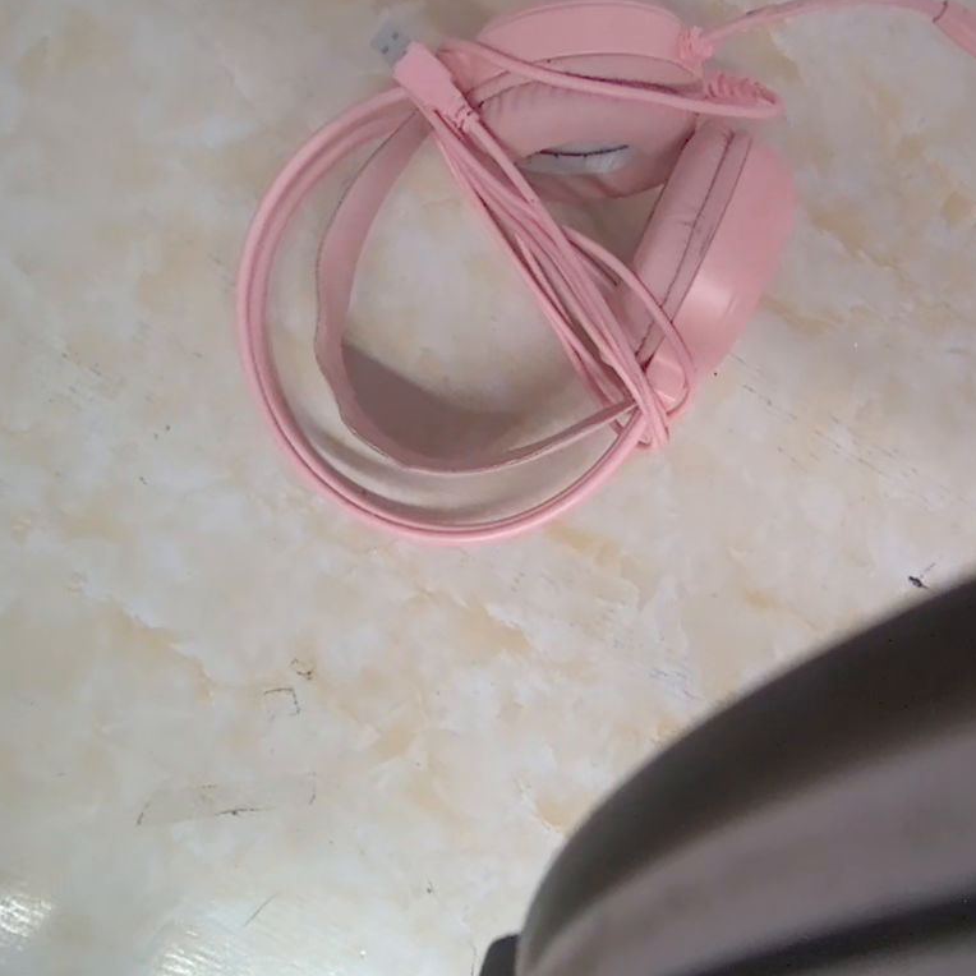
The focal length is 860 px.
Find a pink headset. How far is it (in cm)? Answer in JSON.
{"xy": [571, 107], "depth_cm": 30.9}
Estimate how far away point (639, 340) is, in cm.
33.0
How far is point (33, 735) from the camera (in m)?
0.340
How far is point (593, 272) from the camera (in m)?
0.328
